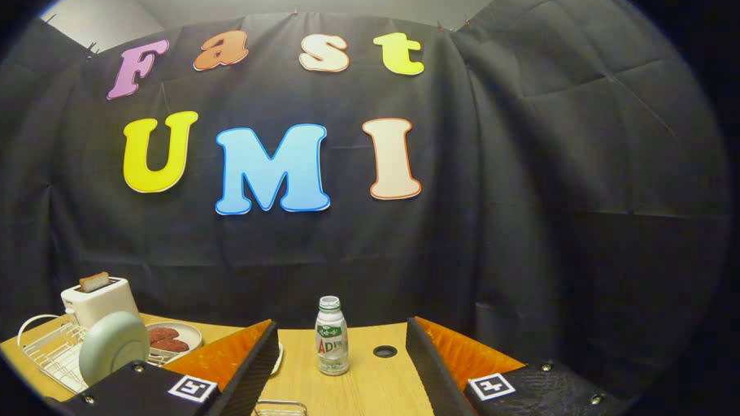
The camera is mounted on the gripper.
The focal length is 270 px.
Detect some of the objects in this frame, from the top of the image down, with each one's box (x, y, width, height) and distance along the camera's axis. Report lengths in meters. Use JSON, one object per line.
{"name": "colorful letter cutout", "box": [193, 30, 56, 41], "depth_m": 0.718}
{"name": "colorful letter cutout", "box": [373, 32, 51, 44], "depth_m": 0.825}
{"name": "colorful letter cutout", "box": [298, 34, 52, 38], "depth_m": 0.781}
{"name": "colorful letter cutout", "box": [123, 111, 75, 82], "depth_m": 0.669}
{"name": "colorful letter cutout", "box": [363, 118, 59, 82], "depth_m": 0.806}
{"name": "colorful letter cutout", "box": [215, 124, 115, 91], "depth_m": 0.768}
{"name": "white bottle", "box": [315, 296, 35, 79], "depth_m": 0.431}
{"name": "white plate", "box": [146, 322, 56, 38], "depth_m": 0.531}

